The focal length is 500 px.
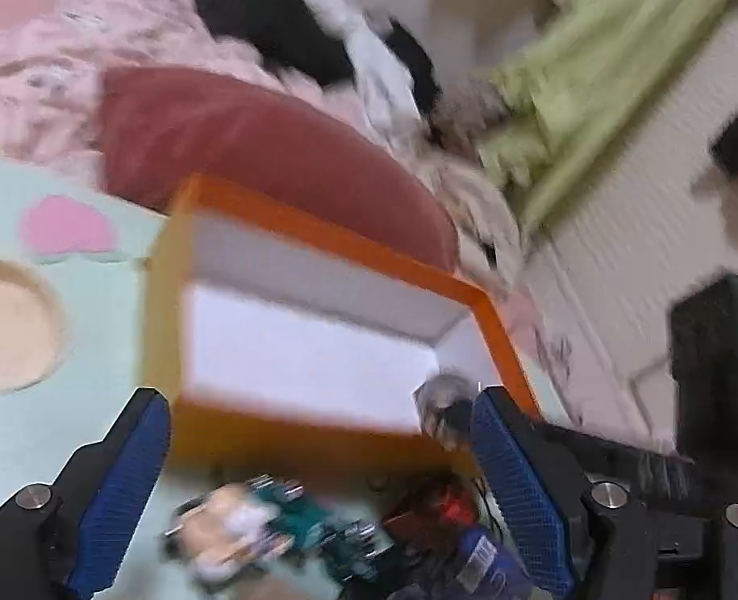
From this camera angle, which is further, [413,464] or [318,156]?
[318,156]

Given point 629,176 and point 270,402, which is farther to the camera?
point 629,176

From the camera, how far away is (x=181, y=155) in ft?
1.072

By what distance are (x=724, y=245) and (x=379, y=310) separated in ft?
2.809

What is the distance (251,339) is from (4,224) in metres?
0.157

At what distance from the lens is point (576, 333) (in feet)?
3.494

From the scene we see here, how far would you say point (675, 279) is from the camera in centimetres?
89.8

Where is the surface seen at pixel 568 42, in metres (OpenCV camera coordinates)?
(0.495, -0.603, 1.013)

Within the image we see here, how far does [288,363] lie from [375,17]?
120.9 centimetres

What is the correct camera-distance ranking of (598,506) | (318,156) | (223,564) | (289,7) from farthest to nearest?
(289,7), (318,156), (223,564), (598,506)

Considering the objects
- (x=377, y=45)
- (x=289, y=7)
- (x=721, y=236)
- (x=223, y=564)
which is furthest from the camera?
(x=377, y=45)

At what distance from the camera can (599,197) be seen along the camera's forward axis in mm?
1102

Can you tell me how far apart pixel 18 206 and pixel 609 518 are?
0.973 feet

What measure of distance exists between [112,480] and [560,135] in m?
1.142

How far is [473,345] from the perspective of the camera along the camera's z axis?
377 millimetres

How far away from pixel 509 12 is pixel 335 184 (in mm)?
1323

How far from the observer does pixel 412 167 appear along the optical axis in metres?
1.082

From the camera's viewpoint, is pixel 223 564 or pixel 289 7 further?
pixel 289 7

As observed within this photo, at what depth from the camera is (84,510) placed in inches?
2.58

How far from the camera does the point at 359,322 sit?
1.179 ft

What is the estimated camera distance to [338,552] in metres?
0.211

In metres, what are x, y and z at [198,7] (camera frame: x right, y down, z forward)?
(-0.361, -0.630, 0.894)

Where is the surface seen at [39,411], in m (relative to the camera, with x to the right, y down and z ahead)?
(-0.137, 0.050, 0.172)
